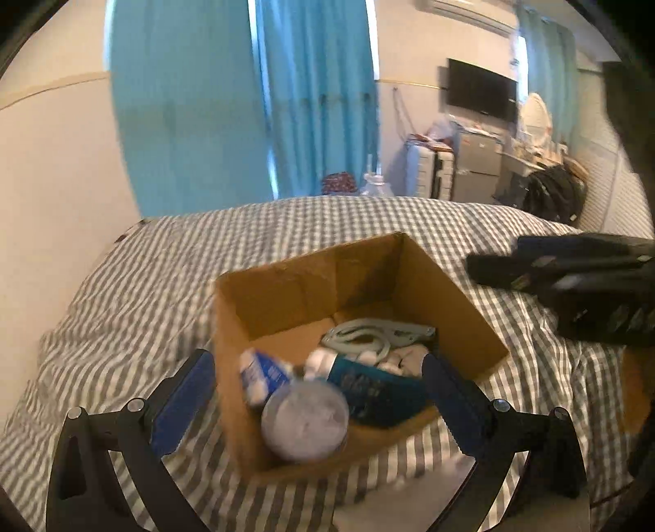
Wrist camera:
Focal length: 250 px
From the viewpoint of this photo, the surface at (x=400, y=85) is 59 inches away.
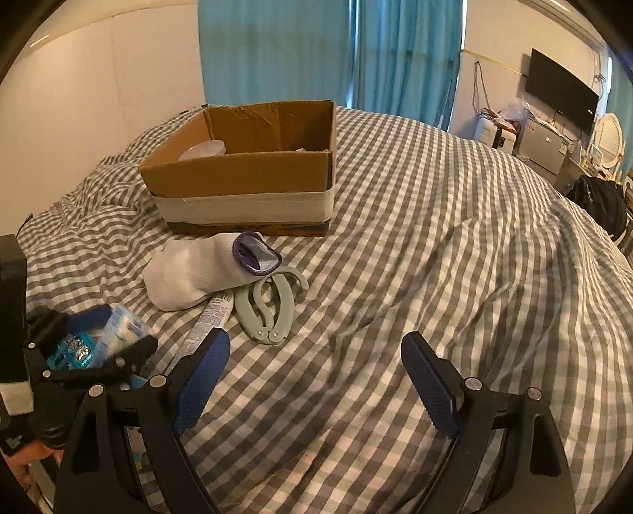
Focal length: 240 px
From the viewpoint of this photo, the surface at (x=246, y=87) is 36 inches away.
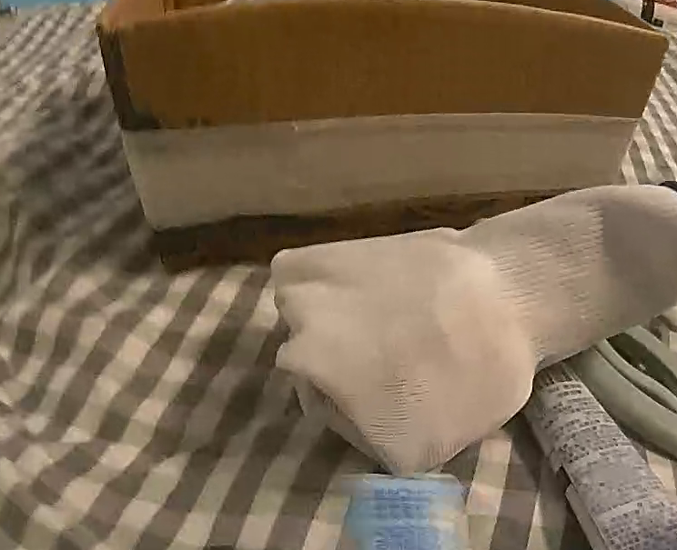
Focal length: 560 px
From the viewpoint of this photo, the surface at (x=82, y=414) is 7 inches away.
